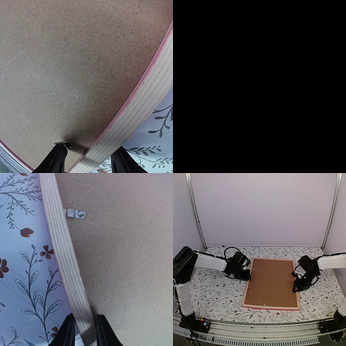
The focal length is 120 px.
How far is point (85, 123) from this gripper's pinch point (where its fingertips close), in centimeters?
2.7

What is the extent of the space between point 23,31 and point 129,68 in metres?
0.077

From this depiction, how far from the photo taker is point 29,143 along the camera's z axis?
0.124 metres

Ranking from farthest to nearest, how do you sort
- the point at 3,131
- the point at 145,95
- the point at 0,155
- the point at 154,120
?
1. the point at 0,155
2. the point at 3,131
3. the point at 154,120
4. the point at 145,95

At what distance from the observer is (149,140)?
8.3 cm

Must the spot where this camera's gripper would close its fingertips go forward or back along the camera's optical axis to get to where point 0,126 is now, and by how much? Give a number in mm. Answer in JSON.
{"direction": "forward", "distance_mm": 46}

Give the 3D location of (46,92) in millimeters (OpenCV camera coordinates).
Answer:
(-29, 5, 87)

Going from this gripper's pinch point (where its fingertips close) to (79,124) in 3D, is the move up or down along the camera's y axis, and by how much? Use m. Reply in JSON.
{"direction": "up", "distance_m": 0.024}

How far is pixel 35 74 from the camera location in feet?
0.279

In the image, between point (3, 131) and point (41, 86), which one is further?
point (3, 131)

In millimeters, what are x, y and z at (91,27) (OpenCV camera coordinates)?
(3, -33, 62)

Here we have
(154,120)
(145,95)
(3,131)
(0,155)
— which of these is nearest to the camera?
(145,95)

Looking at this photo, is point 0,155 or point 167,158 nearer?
point 167,158

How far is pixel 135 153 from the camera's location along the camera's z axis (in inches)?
3.60

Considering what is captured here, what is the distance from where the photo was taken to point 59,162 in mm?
78

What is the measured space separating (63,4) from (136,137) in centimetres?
10.8

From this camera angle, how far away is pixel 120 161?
0.228 feet

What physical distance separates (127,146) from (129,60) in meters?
0.072

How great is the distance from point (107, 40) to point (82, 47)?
1.5cm

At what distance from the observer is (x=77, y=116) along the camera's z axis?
0.279ft

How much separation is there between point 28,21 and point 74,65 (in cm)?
4.8

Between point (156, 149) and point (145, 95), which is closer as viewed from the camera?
point (145, 95)

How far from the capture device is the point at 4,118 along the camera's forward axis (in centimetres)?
12.5

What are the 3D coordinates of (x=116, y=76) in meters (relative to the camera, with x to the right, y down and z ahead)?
(0.017, -0.006, 0.067)

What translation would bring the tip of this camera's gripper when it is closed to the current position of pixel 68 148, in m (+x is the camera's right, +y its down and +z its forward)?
(-0.017, 0.004, 0.008)

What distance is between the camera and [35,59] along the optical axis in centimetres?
8.1

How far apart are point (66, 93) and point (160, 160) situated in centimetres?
10.4
